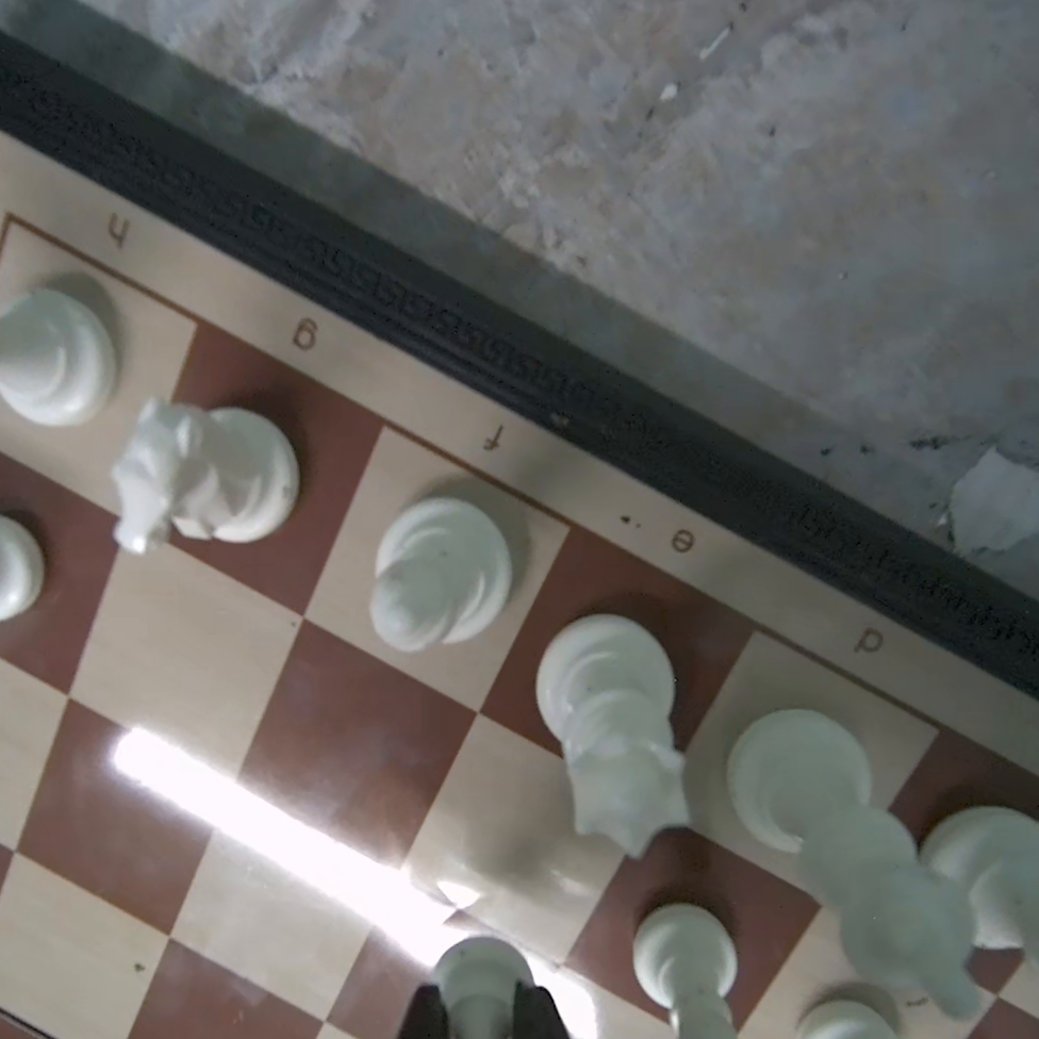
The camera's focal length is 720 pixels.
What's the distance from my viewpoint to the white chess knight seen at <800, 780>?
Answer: The camera is 10.1 centimeters from the white chess knight seen at <800, 780>.
